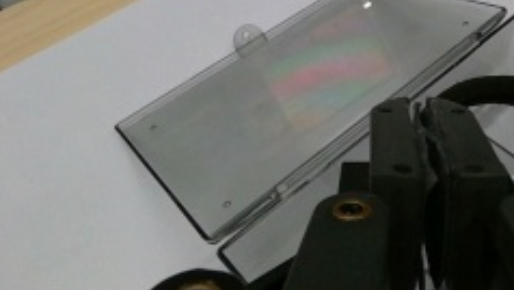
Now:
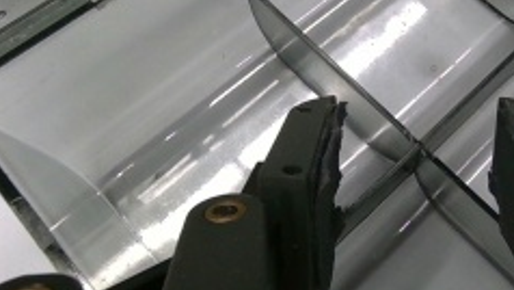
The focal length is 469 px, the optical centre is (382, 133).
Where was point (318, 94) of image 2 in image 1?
hidden
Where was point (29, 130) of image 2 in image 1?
[217, 265]
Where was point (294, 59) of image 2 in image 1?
hidden
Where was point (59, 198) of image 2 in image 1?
out of view
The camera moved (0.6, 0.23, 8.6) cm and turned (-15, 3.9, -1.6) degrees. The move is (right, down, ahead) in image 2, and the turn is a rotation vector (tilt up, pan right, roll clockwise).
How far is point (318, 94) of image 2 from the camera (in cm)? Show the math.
Same point in image 1: hidden, so can't triangulate
Estimated depth ≈ 13.1 cm
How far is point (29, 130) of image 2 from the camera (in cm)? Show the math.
Same point in image 1: (217, 265)
Lens distortion: small
Without the rotation = (217, 265) rotated by (15, -3.9, 1.6) degrees = (185, 136)
Shift in x = 185 − 29 = 156 px
Pixels from centre = 185 − 382 = -197 px
Depth = (focal length × move right − pixels from centre × move ahead) ÷ shift = (469 × 0.6 − (-197) × 8.6) ÷ 156 = (281.4 − (-1694.2)) ÷ 156 = 1975.6 ÷ 156 = 12.7 cm
